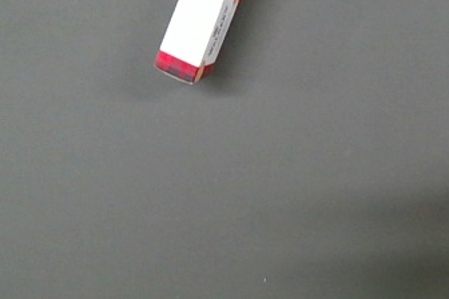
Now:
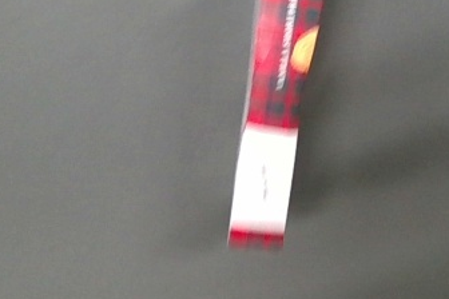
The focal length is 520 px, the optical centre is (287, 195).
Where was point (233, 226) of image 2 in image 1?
[161, 50]
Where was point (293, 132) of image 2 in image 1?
out of view
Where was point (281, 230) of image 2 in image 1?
[197, 65]
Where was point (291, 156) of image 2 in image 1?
[219, 10]
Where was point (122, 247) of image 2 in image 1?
[80, 72]
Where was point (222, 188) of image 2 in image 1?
hidden
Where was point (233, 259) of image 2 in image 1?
[163, 111]
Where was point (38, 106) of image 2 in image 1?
out of view
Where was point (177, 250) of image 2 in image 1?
[122, 89]
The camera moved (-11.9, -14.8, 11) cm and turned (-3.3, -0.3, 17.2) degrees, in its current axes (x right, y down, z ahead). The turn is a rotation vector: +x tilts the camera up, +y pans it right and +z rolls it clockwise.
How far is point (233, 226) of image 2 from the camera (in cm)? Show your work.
In image 1: (161, 50)
Lens distortion: small
Without the rotation = (161, 50) rotated by (3.3, 0.3, -17.2) degrees = (120, 62)
Disparity in y = 62 - 226 = -164 px
Pixels from centre = 62 - 195 = -133 px
Depth = (focal length × move down - pixels from centre × move ahead) / disparity = (520 × (-14.8) - (-133) × 11) / (-164) = (-7696 - (-1463)) / (-164) = -6233 / (-164) = 38.0 cm
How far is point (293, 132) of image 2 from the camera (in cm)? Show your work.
In image 1: out of view, so can't triangulate
Estimated depth ≈ 35.8 cm
